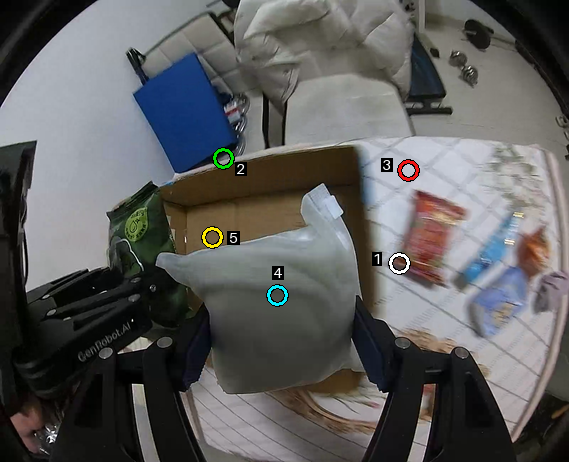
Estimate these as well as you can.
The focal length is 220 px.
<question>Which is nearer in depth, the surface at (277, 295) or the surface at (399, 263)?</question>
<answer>The surface at (277, 295)</answer>
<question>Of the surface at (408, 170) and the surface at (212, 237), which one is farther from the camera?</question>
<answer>The surface at (212, 237)</answer>
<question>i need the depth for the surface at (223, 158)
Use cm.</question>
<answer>74.9 cm</answer>
